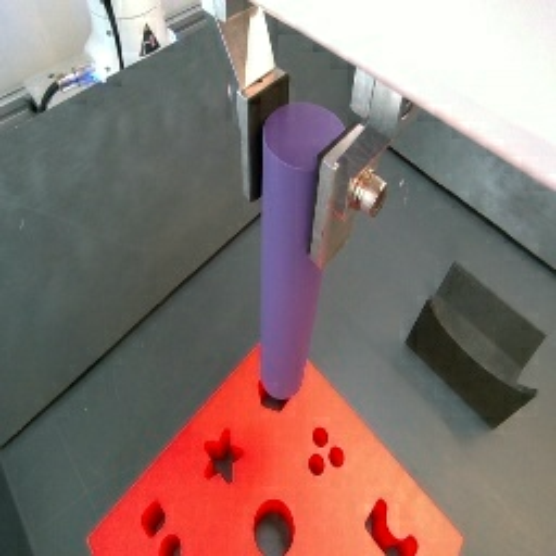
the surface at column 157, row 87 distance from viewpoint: 42.1 centimetres
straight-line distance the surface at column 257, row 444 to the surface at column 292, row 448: 3.3 centimetres
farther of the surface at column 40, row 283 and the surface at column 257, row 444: The surface at column 40, row 283
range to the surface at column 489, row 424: 37.9 centimetres
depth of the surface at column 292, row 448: 31.8 centimetres
